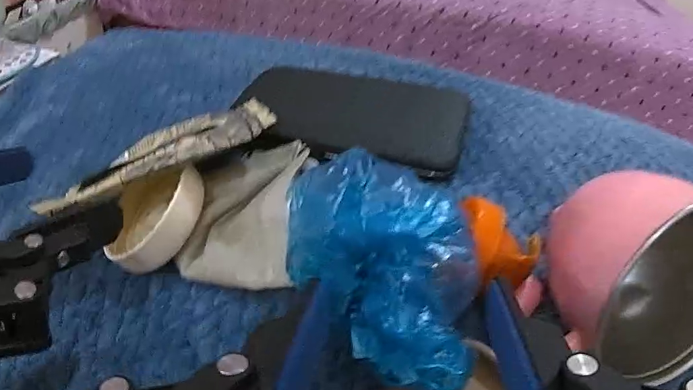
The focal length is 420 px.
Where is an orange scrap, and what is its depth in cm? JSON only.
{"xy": [495, 237], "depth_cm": 15.8}
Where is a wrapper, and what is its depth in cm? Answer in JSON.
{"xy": [182, 153], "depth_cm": 15.9}
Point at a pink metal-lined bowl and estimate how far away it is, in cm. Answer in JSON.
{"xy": [660, 268], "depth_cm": 16.1}
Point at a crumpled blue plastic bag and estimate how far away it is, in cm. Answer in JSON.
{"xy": [398, 261], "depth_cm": 12.8}
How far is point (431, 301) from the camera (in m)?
0.123
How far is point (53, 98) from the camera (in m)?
0.284
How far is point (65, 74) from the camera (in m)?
0.319
